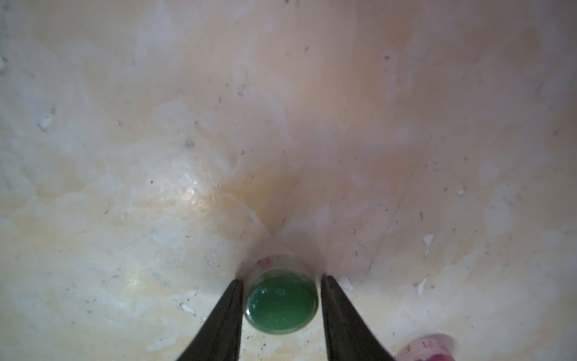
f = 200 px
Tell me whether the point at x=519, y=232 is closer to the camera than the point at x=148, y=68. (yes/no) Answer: no
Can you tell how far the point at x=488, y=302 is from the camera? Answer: 10.9 centimeters
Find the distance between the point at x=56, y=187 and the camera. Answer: 7.5 centimeters
